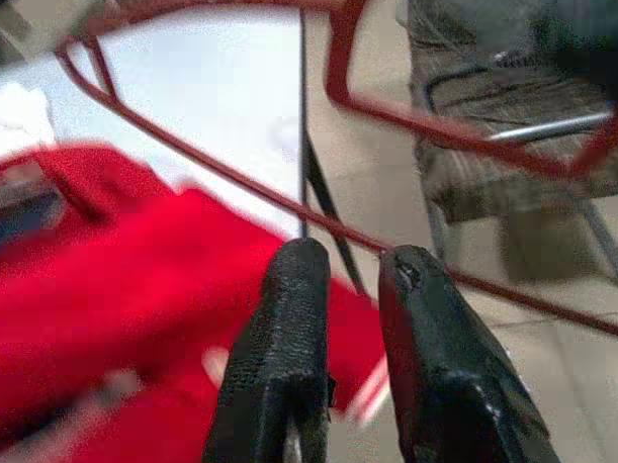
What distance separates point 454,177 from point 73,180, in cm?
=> 55.6 centimeters.
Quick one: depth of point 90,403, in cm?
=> 17.9 centimeters.
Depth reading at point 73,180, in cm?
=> 24.9 centimeters.
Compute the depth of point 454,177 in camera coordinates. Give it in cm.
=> 65.4 centimeters.
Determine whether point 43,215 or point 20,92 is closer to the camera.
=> Point 43,215.
